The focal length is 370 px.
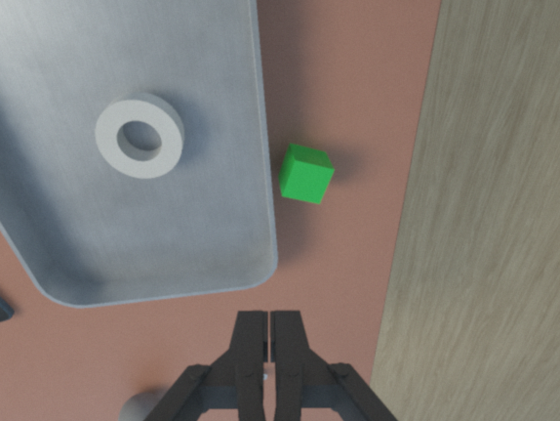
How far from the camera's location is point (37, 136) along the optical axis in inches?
10.88

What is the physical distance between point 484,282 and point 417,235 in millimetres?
444

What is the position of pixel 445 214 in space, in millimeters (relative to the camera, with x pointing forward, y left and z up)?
(1309, -583, -14)

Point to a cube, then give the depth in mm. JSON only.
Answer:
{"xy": [304, 174], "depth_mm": 287}

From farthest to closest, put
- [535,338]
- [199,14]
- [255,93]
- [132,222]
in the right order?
[535,338] > [132,222] > [255,93] > [199,14]

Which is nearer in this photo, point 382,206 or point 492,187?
point 382,206

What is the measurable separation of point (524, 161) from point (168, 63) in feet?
4.273

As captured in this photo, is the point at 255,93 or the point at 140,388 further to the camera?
the point at 140,388

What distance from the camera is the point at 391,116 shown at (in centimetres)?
30.3

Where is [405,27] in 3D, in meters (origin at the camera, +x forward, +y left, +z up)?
(0.267, -0.089, 0.130)

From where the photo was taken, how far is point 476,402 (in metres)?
2.117

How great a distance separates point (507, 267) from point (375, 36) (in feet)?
5.040

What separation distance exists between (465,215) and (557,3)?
2.144 ft

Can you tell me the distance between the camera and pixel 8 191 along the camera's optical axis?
11.54 inches

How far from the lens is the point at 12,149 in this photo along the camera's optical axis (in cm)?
28.0

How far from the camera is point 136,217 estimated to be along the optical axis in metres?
0.326

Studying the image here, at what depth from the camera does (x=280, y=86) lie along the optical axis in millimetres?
279

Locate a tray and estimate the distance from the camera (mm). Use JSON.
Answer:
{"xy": [56, 165], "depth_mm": 291}

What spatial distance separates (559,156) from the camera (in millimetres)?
1226

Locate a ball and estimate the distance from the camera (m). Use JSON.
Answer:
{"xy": [136, 412], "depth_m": 0.441}
